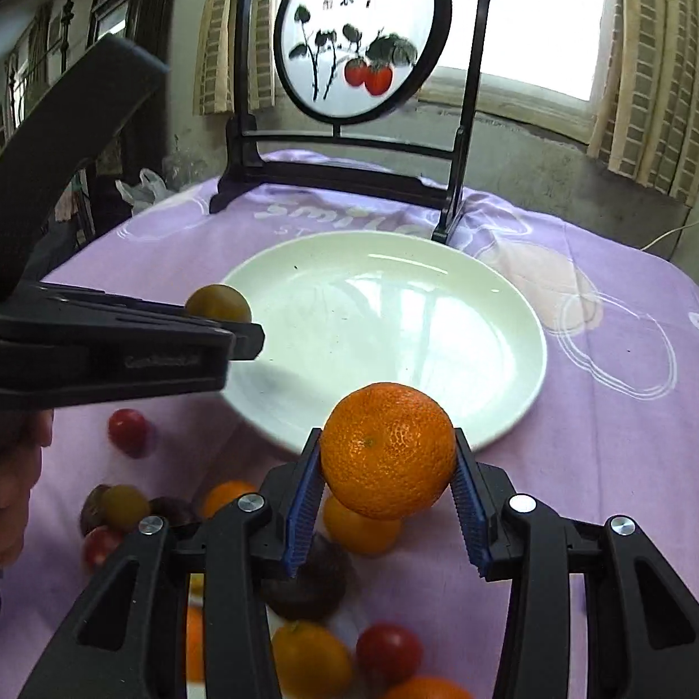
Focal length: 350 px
- Determine the physical width of the large orange at (387, 440). Tell me briefly.
- In reality, the large orange at (387, 440) is 0.039 metres wide.
- Is the white oval dish or the large orange at (387, 440) the nearer one? Answer in a sentence.
- Looking at the white oval dish and the large orange at (387, 440), the camera sits closer to the large orange.
